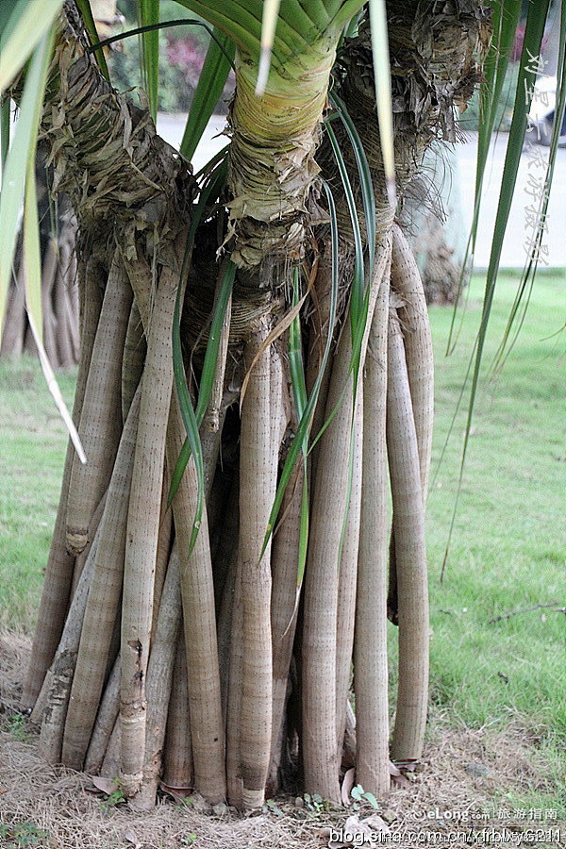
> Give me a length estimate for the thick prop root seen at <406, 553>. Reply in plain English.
The maximum extent of the thick prop root seen at <406, 553> is roughly 0.81 metres.
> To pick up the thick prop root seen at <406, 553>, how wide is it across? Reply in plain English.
The breadth of the thick prop root seen at <406, 553> is about 0.05 metres.
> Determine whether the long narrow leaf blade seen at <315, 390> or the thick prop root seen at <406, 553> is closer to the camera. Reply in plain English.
Comparing how far the long narrow leaf blade seen at <315, 390> and the thick prop root seen at <406, 553> are from the camera, the nearer is the long narrow leaf blade.
